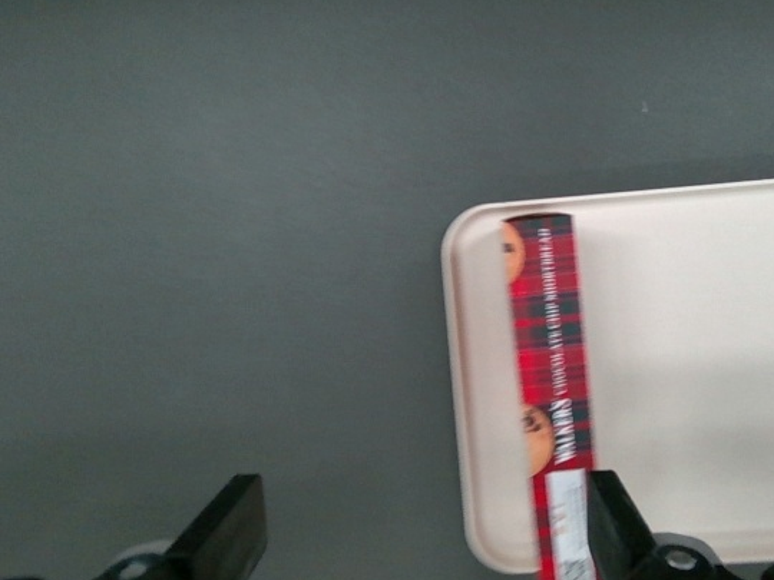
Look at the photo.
[request] Determine the left-right offset of the tray at (750, 307) from the fingertips. [m]
[reply] Right: 0.206 metres
[request] What forward advance puts the fingertips level with the tray at (750, 307) (m)?
[reply] 0.210 metres
[request] My hand camera: how far up or down to the tray at (750, 307) from my aim (m)?
[reply] Up: 0.011 metres
